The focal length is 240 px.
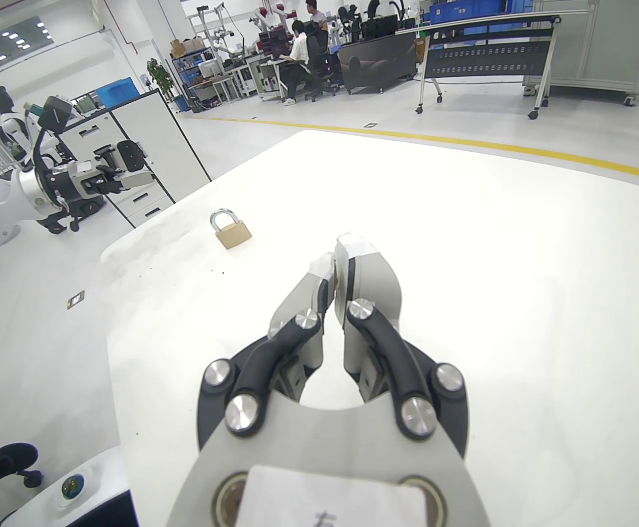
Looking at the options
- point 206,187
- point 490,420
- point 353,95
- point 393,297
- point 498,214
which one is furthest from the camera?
point 353,95

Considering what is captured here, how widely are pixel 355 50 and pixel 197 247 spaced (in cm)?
492.3

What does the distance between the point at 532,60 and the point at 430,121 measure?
0.942 meters

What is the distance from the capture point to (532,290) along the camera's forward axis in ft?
0.698

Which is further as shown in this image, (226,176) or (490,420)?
(226,176)

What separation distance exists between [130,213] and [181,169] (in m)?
0.675

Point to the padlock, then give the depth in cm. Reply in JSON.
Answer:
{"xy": [230, 230], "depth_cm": 37.1}

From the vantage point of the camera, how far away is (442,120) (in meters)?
2.470

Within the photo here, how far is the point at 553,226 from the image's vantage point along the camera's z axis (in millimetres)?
255

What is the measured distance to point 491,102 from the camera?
2.494 meters

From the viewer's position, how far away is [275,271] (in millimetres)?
315

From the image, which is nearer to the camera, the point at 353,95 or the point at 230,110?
the point at 353,95

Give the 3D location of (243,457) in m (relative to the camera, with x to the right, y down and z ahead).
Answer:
(-0.018, 0.047, 0.051)

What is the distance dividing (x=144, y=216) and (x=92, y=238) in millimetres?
1037

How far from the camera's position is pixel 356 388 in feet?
0.632

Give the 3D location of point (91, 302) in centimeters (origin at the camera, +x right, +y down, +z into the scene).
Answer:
(-187.7, 41.9, 177.4)

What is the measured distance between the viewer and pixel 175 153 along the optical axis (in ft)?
7.718

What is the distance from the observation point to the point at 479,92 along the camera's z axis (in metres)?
2.828
